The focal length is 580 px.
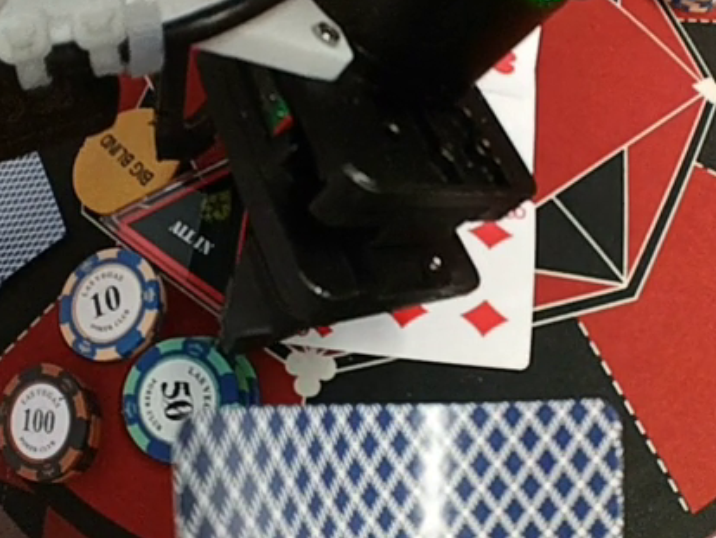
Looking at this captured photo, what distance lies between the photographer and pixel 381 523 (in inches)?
2.54

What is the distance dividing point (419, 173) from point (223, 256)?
4.16 inches

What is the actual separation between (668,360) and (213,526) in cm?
16.4

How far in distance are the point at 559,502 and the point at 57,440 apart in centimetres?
16.7

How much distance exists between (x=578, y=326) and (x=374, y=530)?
13.8 cm

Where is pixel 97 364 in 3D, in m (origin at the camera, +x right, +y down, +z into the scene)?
(-0.092, 0.033, 0.191)

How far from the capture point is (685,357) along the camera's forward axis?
174 millimetres

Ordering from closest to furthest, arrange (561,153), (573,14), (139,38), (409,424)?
(409,424) < (139,38) < (561,153) < (573,14)

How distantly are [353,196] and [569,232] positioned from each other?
12.0cm

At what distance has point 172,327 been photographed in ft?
0.635

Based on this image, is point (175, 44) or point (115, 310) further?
point (115, 310)

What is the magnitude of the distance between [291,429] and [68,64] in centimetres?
7.5

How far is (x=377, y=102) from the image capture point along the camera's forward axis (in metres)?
0.117

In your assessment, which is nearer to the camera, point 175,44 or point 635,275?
point 175,44

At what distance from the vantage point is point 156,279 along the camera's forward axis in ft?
0.630

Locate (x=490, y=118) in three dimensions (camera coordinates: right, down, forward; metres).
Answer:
(0.033, -0.039, 0.143)

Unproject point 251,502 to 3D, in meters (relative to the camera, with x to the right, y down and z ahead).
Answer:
(-0.014, 0.028, 0.066)

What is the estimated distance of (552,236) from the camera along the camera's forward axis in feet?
0.641

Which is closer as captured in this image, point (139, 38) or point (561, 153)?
point (139, 38)

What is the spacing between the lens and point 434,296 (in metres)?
0.136

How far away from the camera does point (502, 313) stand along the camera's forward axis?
18.4 cm

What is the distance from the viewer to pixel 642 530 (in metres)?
0.155

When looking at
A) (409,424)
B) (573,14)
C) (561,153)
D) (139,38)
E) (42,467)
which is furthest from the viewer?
(573,14)
